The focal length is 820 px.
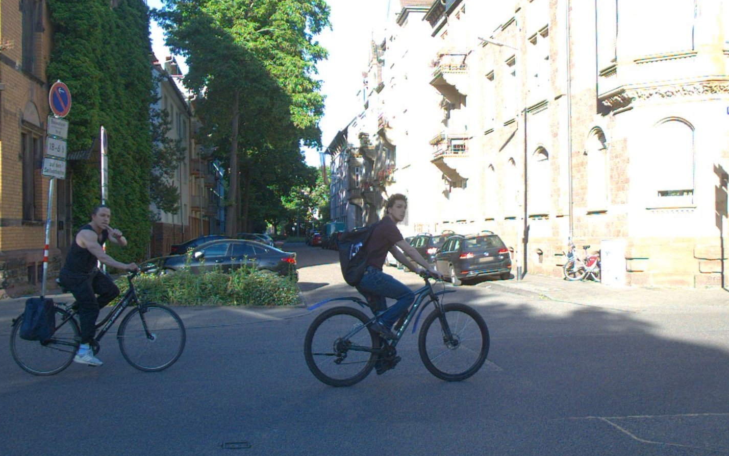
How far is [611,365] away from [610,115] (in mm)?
14137

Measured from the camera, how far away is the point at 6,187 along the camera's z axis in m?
18.6

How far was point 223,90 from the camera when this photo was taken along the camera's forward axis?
45.4 meters

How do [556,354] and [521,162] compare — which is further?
[521,162]

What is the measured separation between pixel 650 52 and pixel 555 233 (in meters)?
6.96

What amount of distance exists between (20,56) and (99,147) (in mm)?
5089

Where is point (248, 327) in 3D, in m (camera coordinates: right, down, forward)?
(-1.86, 1.53, 13.29)

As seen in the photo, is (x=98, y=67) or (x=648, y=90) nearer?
(x=648, y=90)

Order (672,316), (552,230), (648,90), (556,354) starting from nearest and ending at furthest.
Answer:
(556,354)
(672,316)
(648,90)
(552,230)

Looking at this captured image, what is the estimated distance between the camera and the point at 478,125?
35293 mm

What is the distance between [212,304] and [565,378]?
11.2 m

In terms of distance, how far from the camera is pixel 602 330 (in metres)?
11.7

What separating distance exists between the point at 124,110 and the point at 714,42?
21.5 meters

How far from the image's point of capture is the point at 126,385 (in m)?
8.23

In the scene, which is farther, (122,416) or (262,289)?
(262,289)

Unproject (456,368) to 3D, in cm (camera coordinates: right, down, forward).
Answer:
(90, 132, 811)

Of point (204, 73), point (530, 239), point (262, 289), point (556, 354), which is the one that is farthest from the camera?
point (204, 73)

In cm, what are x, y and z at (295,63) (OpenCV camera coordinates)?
(-324, -737, 3867)

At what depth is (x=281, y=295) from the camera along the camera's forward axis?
59.5 feet

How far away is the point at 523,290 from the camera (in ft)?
69.2

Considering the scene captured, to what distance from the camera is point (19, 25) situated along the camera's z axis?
19582 millimetres

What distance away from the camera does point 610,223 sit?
22.0 m

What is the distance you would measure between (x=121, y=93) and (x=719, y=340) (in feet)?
83.7
